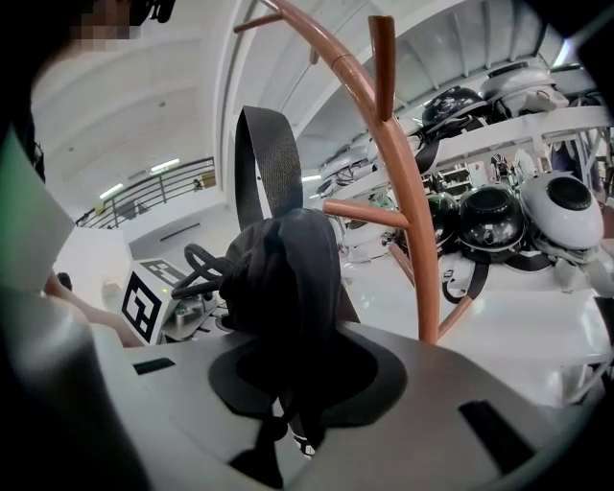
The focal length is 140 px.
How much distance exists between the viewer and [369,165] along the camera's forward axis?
1.672ft

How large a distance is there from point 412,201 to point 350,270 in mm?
805

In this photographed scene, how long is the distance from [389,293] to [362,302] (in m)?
0.249

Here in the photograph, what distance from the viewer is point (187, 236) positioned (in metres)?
3.232

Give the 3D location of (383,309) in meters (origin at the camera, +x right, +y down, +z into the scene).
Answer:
(0.577, 0.465, 1.001)

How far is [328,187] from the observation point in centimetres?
67.5

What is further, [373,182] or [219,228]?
[219,228]

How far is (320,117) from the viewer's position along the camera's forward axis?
0.600 meters

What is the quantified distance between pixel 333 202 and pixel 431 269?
0.139 meters

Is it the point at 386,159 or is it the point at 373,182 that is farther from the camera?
the point at 373,182

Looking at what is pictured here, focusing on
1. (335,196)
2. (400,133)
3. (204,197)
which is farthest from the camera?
(204,197)

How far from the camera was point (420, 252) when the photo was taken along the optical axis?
0.141 metres

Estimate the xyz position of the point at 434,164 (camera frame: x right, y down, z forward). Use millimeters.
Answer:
(355, -239, 299)

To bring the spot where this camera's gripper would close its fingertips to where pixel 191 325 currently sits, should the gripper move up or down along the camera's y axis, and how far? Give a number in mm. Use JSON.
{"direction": "down", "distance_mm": 24}

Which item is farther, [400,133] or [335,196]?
[335,196]

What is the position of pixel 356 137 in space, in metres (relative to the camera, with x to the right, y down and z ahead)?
(0.406, -0.941, 1.019)

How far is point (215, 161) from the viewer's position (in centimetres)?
206.9

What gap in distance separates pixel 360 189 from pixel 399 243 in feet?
1.302

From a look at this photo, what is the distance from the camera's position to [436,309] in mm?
155

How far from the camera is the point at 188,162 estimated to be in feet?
9.705

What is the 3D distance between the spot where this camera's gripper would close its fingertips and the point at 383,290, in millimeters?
1364

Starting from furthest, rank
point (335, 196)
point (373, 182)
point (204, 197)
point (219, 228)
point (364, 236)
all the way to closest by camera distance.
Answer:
point (219, 228)
point (204, 197)
point (364, 236)
point (335, 196)
point (373, 182)

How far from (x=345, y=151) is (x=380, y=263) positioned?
67.5 cm

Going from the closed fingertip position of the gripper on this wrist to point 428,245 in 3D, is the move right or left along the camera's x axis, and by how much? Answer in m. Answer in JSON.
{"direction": "right", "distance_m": 0.139}

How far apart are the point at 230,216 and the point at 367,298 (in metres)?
3.942

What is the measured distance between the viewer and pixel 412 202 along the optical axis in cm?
12.7

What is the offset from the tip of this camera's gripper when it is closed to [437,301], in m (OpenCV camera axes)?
(0.184, 0.019, 0.047)
